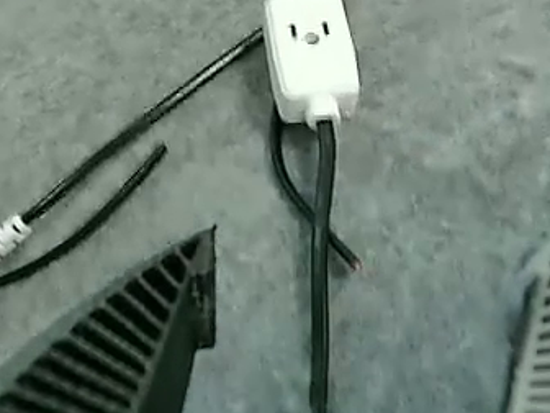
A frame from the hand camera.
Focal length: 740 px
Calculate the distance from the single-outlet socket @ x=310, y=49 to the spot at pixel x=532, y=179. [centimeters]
8.3 centimeters

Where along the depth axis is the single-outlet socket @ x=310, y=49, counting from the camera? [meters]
0.249 meters

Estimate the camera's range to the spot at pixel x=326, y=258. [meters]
0.222 meters

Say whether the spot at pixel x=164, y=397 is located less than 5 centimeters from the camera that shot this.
no

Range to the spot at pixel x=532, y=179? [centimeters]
22.4 centimeters

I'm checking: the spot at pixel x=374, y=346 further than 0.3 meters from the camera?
no

